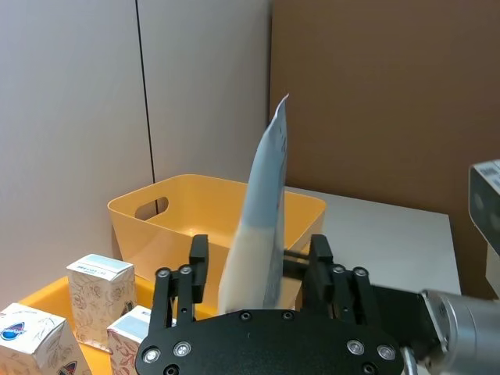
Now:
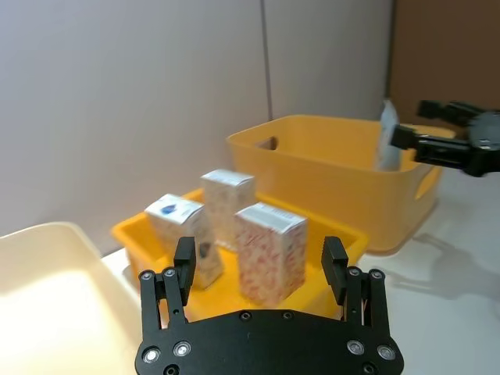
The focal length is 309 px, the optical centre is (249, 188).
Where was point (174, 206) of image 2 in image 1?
[23, 326]
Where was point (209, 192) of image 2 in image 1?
[77, 285]
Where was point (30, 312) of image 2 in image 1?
out of view
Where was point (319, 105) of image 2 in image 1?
[210, 163]
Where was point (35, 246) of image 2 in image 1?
out of view
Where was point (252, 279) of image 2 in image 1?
out of view
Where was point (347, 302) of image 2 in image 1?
on the gripper
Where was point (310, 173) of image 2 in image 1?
hidden
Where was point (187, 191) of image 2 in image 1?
[53, 272]
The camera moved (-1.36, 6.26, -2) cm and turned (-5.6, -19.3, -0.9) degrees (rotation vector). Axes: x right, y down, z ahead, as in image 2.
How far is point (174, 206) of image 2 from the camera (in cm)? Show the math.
Match in image 1: (23, 326)
Lens distortion: small
Corrected for the turn = (23, 326) rotated by (5.6, 19.3, 0.9) degrees = (158, 271)
Disparity in y = 271 - 206 = 65 px
Pixels from centre = 271 - 188 = 83 px
Depth = (focal length * move down - pixels from centre * move ahead) / disparity = (309 * 6.26 - 83 * (-2)) / 65 = (1934.34 - (-166)) / 65 = 2100.34 / 65 = 32.3 cm
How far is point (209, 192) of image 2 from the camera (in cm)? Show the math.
Match in image 1: (77, 285)
Lens distortion: small
Corrected for the turn = (77, 285) rotated by (5.6, 19.3, 0.9) degrees = (197, 242)
Disparity in y = 242 - 192 = 50 px
Pixels from centre = 242 - 188 = 54 px
Depth = (focal length * move down - pixels from centre * move ahead) / disparity = (309 * 6.26 - 54 * (-2)) / 50 = (1934.34 - (-108)) / 50 = 2042.34 / 50 = 40.8 cm
